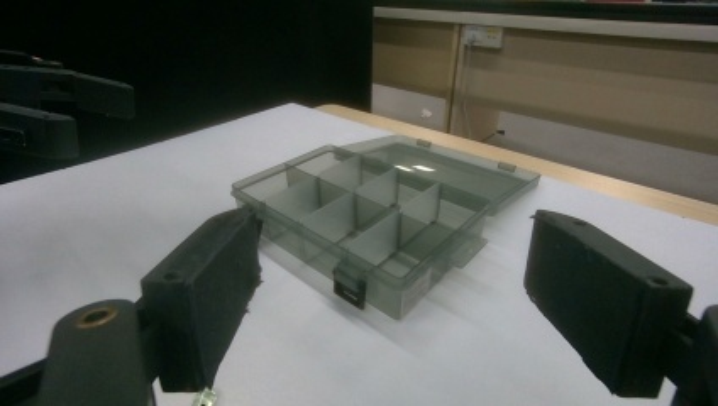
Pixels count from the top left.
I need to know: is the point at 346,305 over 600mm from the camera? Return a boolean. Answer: False
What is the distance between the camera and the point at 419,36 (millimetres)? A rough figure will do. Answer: Approx. 1844mm
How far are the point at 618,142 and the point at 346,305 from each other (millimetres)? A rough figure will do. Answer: Approx. 2415mm
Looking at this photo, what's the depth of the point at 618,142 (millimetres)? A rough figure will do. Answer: Approx. 2104mm
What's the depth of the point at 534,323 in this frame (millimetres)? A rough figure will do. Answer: Approx. 252mm
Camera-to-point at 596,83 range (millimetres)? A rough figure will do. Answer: Approx. 1355mm
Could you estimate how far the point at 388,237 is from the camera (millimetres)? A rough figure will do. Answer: Approx. 296mm
